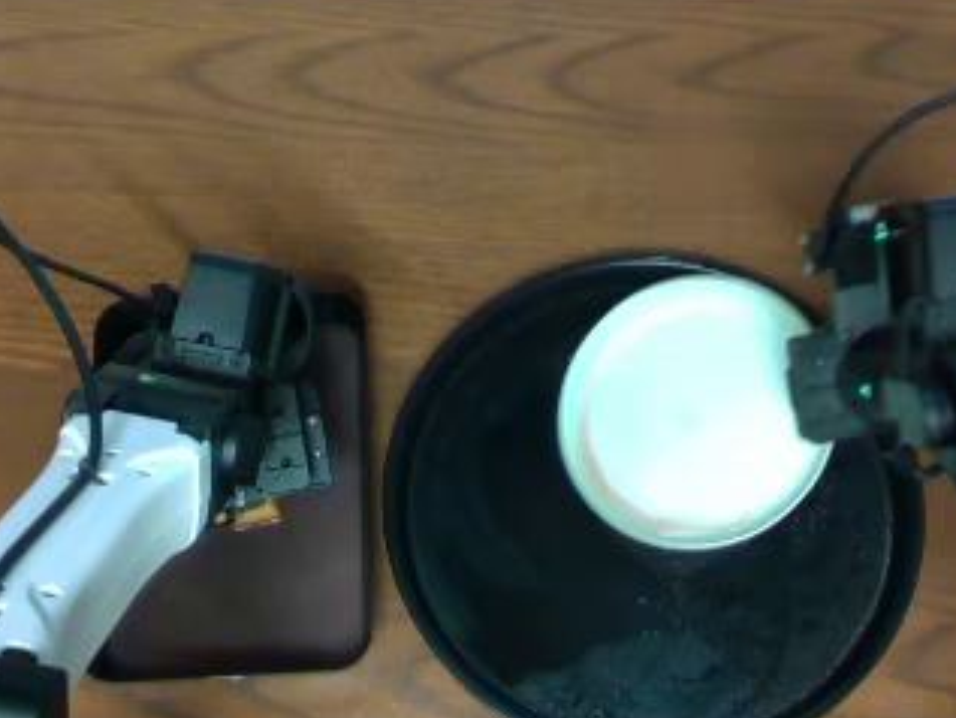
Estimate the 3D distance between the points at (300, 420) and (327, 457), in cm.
3.4
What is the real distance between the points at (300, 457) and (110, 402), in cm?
20.4
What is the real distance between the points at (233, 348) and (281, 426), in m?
0.13
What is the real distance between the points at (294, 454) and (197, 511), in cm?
20.3
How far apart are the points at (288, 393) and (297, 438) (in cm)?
2.8
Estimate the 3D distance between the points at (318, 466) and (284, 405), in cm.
4.6
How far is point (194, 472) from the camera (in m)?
0.61
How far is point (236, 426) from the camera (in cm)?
64.9
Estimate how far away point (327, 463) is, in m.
0.84
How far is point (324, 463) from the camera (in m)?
0.84
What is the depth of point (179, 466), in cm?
60.0
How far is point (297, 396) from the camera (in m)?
0.82
